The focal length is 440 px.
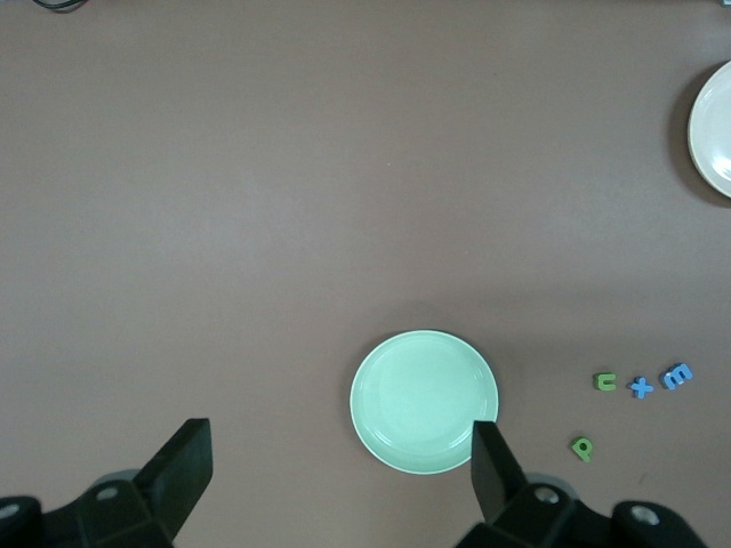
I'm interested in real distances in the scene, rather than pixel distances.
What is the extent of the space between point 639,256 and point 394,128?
38.1cm

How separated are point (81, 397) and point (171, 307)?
0.617 ft

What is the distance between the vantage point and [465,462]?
0.627 m

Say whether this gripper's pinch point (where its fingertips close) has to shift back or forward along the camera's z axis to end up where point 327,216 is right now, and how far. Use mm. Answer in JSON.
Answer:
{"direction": "forward", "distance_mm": 447}

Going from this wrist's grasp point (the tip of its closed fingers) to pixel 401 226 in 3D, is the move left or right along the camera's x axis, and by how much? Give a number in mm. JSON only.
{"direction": "right", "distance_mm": 55}

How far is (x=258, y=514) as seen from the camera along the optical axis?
63.7 cm

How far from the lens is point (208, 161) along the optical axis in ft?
2.000

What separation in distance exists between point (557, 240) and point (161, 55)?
601 mm

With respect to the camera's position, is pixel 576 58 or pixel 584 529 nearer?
pixel 584 529

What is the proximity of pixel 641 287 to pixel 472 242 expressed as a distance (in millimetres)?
244

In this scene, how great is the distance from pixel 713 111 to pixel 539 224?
0.266 m

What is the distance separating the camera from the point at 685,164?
599 millimetres

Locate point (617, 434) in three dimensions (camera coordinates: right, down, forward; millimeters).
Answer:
(351, 220, 621)

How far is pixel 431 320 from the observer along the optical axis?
0.617 metres

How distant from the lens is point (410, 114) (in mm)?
602

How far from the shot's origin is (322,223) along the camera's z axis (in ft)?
2.008

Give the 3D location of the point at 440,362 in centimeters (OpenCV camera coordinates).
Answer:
(9.8, 11.6, 61.2)

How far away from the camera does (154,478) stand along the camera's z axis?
0.376 ft

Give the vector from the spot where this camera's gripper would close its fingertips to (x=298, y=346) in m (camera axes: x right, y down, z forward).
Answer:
(-0.089, 0.033, 0.458)

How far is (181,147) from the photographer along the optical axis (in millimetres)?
609

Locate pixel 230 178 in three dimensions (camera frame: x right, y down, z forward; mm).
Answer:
(-192, -139, 610)

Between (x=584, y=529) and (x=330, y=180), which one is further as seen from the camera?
(x=330, y=180)

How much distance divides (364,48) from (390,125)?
10.8 centimetres

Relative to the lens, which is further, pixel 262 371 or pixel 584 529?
pixel 262 371

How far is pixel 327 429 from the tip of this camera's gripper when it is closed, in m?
0.490
